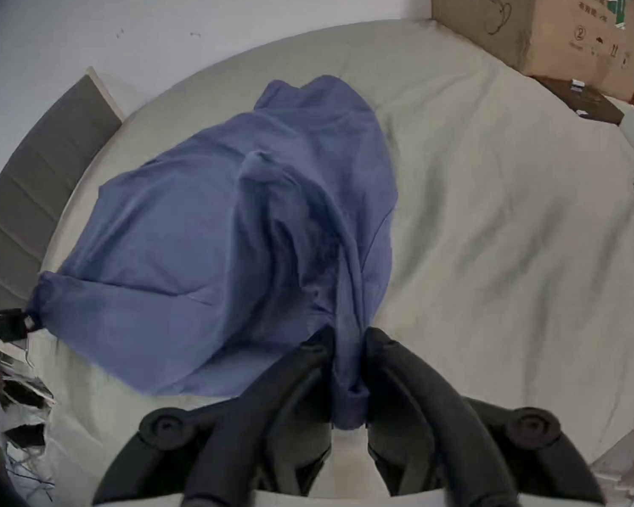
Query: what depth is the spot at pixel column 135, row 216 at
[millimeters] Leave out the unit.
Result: 300
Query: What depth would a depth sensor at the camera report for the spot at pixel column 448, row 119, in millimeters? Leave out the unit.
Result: 240
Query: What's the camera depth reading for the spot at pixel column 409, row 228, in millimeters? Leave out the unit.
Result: 192
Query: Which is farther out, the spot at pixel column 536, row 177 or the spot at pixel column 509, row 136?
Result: spot at pixel column 509, row 136
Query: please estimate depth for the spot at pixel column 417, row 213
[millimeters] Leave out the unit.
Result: 196
